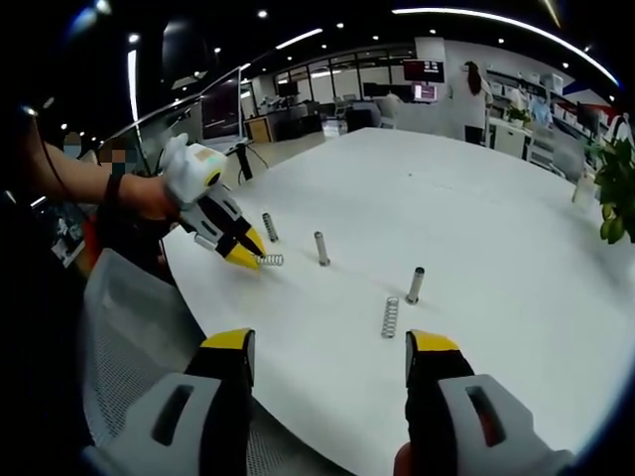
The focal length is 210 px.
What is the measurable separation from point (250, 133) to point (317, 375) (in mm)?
5774

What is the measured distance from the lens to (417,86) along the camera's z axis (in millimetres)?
2412

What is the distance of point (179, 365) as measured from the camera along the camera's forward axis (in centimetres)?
20.6

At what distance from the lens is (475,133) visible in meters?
1.707

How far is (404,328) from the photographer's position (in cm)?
22.3

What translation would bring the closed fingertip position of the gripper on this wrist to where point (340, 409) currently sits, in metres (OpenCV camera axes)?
(0.012, 0.107, 0.039)

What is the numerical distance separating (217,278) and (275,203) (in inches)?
9.60

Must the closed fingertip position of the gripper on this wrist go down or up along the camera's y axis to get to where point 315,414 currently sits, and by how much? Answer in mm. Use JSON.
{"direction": "down", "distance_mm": 114}

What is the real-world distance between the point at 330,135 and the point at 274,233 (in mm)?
4608

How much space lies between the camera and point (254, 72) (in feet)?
14.672

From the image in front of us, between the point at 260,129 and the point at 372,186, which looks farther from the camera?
the point at 260,129

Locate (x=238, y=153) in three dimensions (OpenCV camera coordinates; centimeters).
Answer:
(-34.7, -35.7, 73.7)

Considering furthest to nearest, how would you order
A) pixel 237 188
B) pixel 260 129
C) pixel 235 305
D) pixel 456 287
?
pixel 260 129
pixel 237 188
pixel 235 305
pixel 456 287

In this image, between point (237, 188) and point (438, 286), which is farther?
point (237, 188)

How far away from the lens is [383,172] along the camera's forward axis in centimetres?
56.4

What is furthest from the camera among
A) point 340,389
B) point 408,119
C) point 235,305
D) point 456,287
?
point 408,119

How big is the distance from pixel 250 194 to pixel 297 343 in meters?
0.476

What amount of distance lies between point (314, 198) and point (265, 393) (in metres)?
0.415

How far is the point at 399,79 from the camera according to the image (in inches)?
158.35

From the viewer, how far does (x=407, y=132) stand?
96.1 cm

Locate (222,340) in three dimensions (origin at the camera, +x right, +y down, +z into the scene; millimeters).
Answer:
(-50, 47, 85)

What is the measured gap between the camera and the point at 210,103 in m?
0.571

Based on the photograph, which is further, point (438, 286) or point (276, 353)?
point (438, 286)

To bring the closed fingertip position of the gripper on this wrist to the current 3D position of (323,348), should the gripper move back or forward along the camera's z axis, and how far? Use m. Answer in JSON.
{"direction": "forward", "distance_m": 0.096}

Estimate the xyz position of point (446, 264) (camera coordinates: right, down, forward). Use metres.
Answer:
(0.186, 0.033, 0.283)

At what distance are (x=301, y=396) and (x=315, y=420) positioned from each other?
0.108 feet

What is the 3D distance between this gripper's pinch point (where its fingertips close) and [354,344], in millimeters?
114
